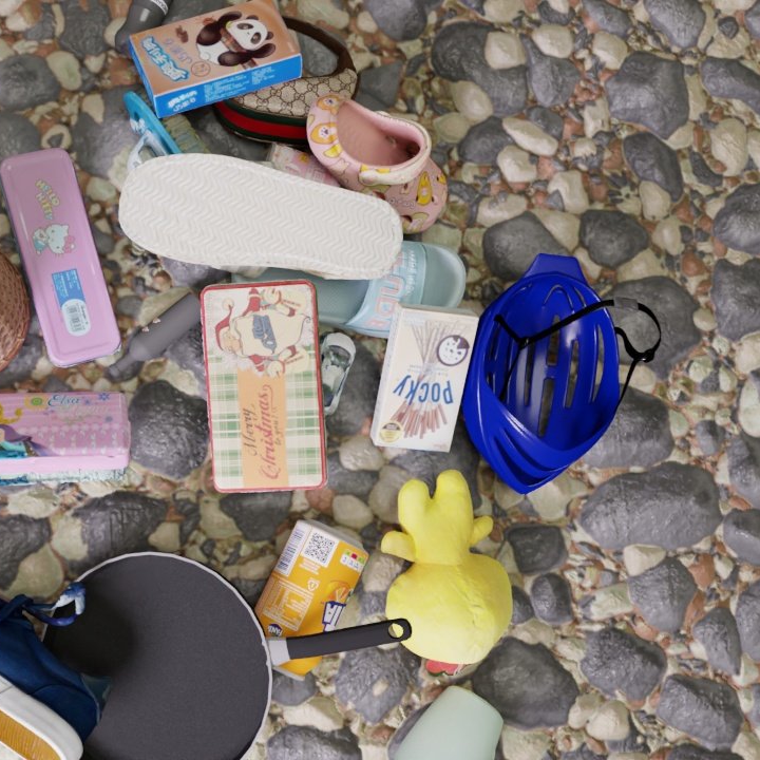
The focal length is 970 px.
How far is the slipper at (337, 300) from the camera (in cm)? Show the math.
Opposite edges: (233, 279), (465, 270)
Real size parallel to the image plane ≈ 23.7 cm
Size in the image = √((465 − 233)² + (279 − 270)²) = 232 px
Depth = focal length × real size ÷ size in the image = 970 × 23.7 ÷ 232 = 99.1 cm
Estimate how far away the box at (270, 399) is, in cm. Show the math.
Opposite edges: (257, 282), (270, 491)
Real size parallel to the image plane ≈ 20.5 cm
Size in the image = √((270 − 257)² + (491 − 282)²) = 209 px
Depth = focal length × real size ÷ size in the image = 970 × 20.5 ÷ 209 = 95.1 cm
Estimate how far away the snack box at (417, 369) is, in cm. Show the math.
Opposite edges: (437, 308), (409, 449)
Real size parallel to the image plane ≈ 14.7 cm
Size in the image = √((437 − 409)² + (449 − 308)²) = 144 px
Depth = focal length × real size ÷ size in the image = 970 × 14.7 ÷ 144 = 99.0 cm
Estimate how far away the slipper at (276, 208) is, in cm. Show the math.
Opposite edges: (121, 194), (401, 246)
Real size parallel to the image plane ≈ 27.5 cm
Size in the image = √((401 − 121)² + (246 − 194)²) = 285 px
Depth = focal length × real size ÷ size in the image = 970 × 27.5 ÷ 285 = 93.6 cm
